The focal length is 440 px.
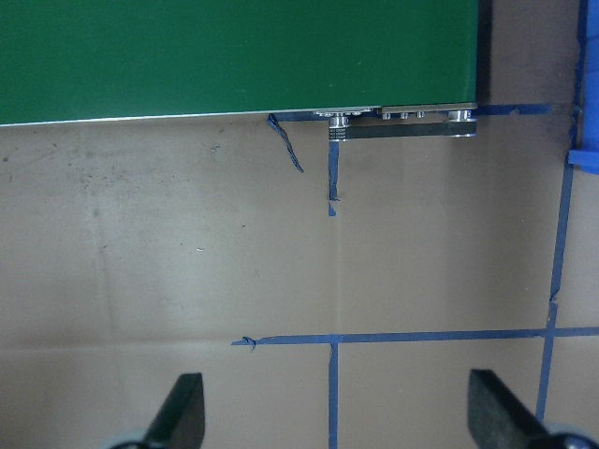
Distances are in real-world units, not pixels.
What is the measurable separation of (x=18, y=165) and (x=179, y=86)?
21.1 cm

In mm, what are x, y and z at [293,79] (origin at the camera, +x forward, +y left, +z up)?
(353, 7, 118)

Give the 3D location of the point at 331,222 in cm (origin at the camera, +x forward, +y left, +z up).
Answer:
(45.2, -3.1, 0.3)

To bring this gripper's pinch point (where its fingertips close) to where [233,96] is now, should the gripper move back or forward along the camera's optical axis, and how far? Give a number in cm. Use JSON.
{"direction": "forward", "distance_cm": 19.6}

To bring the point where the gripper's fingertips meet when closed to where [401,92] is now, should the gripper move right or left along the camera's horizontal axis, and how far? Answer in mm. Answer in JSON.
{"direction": "right", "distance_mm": 70}

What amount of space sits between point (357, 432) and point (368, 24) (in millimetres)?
432

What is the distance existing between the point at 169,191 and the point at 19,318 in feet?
0.735

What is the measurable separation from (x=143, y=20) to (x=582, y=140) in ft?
1.381

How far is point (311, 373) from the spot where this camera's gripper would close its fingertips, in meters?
0.347

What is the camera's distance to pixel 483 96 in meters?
0.425

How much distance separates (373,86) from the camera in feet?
1.164

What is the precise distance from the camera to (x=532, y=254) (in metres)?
0.460

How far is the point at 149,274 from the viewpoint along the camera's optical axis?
0.464 meters

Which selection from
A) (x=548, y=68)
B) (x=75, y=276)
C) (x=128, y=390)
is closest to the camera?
(x=548, y=68)

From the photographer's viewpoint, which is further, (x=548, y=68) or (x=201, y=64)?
(x=548, y=68)

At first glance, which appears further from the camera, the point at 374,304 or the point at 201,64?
the point at 374,304

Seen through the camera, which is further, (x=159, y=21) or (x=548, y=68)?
(x=548, y=68)

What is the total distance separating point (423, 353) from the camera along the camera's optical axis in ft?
1.589

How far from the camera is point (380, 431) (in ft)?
1.659

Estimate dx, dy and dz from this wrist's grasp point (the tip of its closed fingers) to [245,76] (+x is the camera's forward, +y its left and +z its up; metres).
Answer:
(0.193, 0.057, 0.178)

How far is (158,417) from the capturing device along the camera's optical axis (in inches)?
4.59

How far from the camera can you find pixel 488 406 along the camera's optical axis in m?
0.129

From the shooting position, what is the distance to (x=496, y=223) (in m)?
0.453

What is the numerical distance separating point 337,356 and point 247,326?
0.346ft

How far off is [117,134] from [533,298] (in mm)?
468

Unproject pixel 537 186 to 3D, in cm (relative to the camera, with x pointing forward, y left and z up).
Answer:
(44.4, -24.1, 3.9)

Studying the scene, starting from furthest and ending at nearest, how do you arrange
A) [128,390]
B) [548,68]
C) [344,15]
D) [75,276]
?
[128,390] > [75,276] > [548,68] > [344,15]
